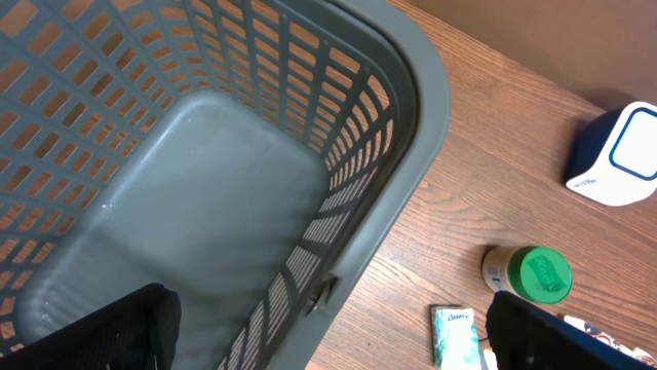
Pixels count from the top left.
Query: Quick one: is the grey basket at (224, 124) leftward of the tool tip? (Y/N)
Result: Y
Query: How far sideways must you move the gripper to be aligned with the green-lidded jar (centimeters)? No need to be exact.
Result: right: 23
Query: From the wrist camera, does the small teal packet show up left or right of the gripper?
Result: right
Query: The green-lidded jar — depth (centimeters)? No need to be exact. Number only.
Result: 38
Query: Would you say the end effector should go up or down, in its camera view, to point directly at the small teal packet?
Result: down
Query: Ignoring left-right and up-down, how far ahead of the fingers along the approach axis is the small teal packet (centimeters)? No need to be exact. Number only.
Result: 23
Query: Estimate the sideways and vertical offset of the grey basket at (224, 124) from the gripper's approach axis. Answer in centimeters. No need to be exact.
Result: left: 14, then down: 5
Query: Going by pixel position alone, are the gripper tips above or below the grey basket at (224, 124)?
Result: below
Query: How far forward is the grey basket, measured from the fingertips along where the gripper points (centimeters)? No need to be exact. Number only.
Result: 36
